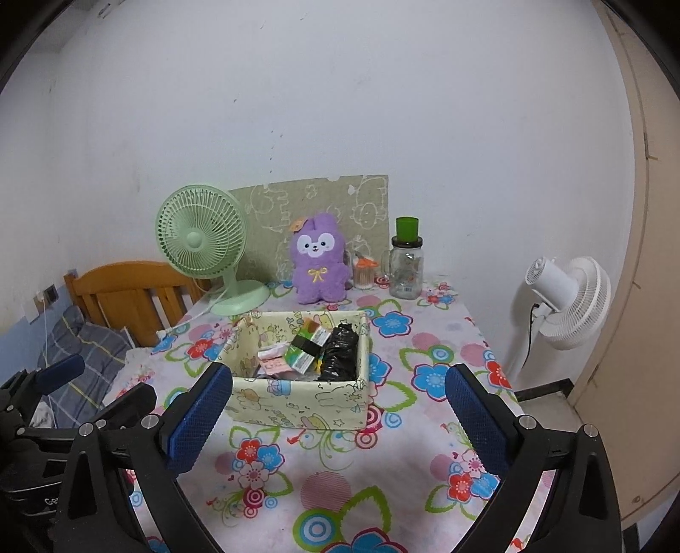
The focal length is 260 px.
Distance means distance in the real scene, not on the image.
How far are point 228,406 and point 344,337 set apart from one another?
18.5cm

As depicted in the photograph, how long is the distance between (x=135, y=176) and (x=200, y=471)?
2.882ft

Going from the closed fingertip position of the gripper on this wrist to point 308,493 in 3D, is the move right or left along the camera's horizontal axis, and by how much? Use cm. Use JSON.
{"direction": "left", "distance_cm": 3.5}

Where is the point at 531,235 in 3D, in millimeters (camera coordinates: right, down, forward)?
(604, -177, 642)

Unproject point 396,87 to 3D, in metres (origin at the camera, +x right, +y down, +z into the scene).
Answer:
(0.149, -0.515, 0.503)

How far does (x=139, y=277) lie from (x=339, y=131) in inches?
32.61

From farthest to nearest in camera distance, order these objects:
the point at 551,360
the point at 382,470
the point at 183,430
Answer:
the point at 551,360 → the point at 382,470 → the point at 183,430

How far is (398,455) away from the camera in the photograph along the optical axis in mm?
272

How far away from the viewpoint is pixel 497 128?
1.695 feet

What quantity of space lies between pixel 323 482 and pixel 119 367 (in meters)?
0.92

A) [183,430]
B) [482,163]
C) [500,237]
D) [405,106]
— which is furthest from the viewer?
[500,237]

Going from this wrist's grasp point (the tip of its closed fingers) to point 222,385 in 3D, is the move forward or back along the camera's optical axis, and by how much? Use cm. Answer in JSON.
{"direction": "back", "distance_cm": 3.2}

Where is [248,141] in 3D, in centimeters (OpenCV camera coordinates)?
(-23.7, -39.9, 58.7)

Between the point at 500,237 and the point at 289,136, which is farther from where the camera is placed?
the point at 500,237

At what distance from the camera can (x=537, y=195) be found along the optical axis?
1.917 ft

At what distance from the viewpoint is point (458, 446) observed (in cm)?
26.8

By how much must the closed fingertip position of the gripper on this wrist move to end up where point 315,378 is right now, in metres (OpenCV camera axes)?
(-0.031, 0.084, 0.218)

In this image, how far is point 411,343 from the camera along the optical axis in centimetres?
46.6

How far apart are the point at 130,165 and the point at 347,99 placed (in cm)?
73.1

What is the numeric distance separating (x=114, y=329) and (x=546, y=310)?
1613mm

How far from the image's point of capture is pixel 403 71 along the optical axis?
1.564 ft

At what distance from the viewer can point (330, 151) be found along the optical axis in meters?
0.60

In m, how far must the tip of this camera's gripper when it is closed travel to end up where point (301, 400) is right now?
0.18

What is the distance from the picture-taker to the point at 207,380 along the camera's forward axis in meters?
0.09

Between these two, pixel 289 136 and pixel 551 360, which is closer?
pixel 289 136

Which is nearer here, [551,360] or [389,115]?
[389,115]

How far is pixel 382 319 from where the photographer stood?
21.48 inches
